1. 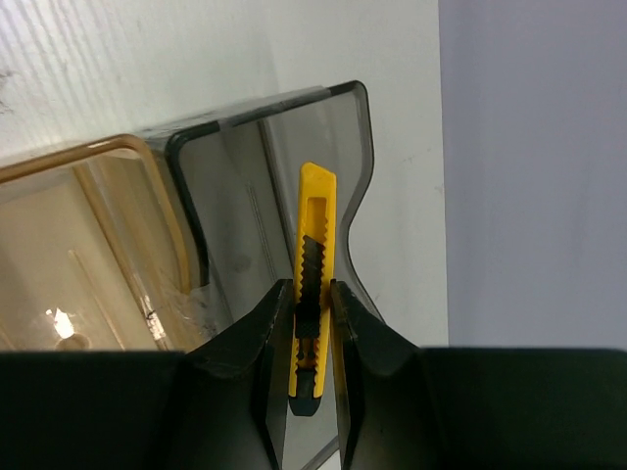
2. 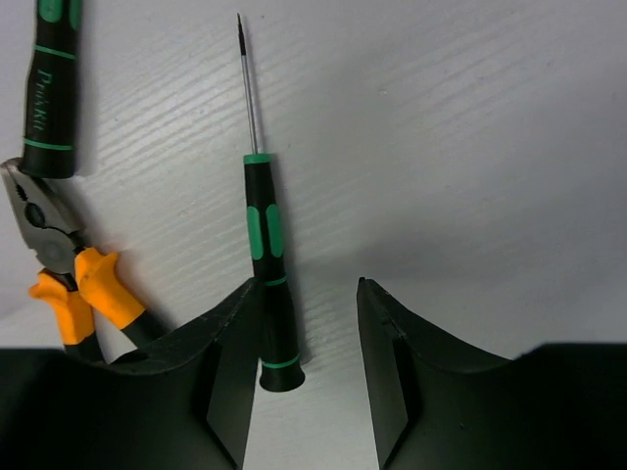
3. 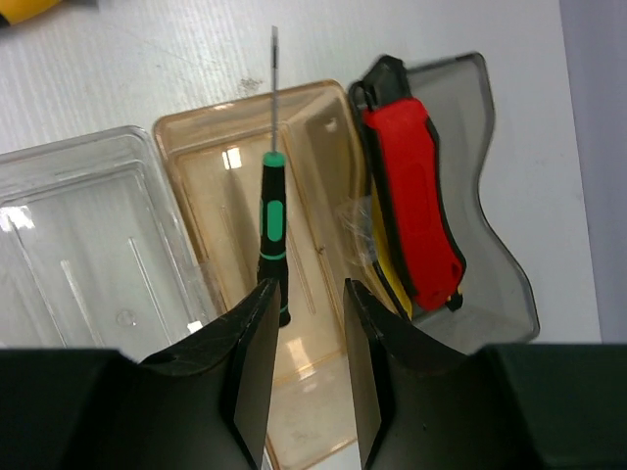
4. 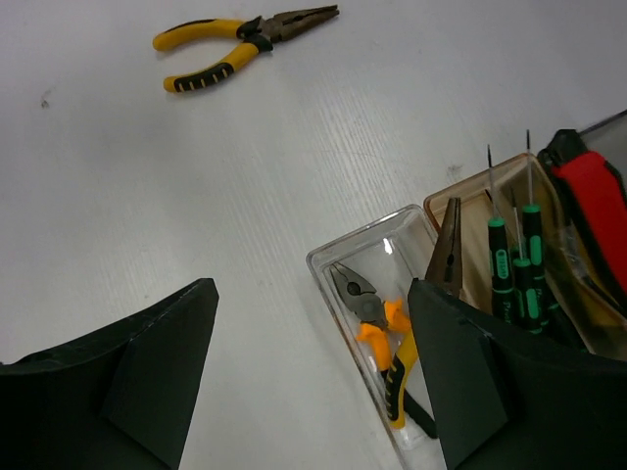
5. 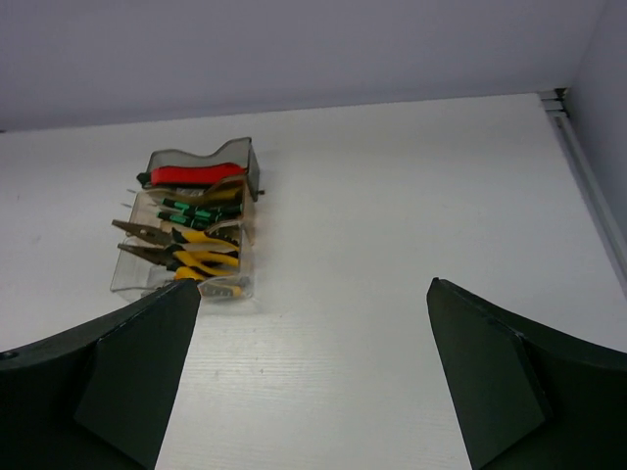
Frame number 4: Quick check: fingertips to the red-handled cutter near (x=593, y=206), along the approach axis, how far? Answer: 0.091m.
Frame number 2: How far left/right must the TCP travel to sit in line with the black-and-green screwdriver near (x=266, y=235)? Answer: Left: 0.017m.
